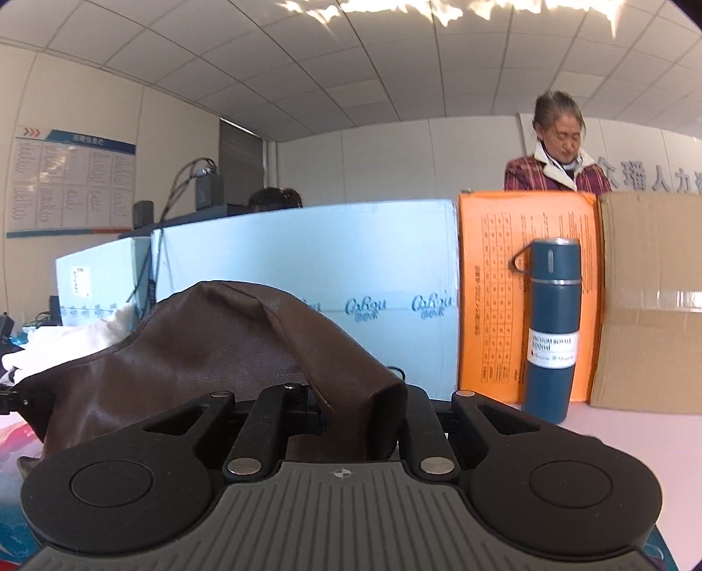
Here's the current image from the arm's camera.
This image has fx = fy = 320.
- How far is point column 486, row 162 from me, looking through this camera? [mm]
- Around 3476 mm
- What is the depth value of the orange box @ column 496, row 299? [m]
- Around 0.393 m
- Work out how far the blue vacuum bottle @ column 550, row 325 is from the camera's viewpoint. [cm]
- Around 30.9 cm
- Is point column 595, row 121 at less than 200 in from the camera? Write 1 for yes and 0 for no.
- 1
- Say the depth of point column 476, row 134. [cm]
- Around 348.3 cm
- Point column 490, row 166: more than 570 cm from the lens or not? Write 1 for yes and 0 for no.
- 0
